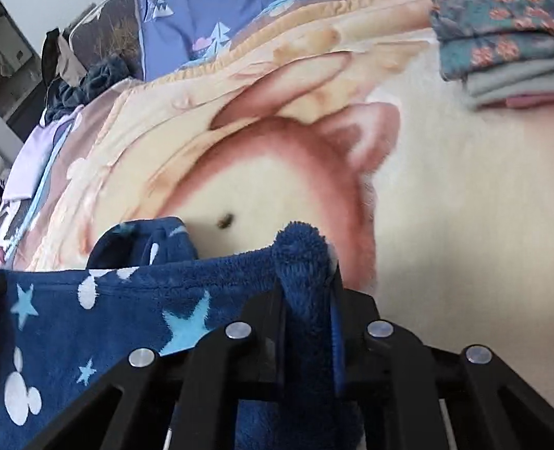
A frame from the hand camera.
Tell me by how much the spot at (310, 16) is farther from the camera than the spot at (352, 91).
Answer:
approximately 232 millimeters
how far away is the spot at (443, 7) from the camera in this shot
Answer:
approximately 205 millimeters
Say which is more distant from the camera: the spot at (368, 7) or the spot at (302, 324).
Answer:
the spot at (368, 7)
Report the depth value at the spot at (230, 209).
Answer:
approximately 287 millimeters
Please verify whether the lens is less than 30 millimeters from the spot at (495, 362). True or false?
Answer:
false
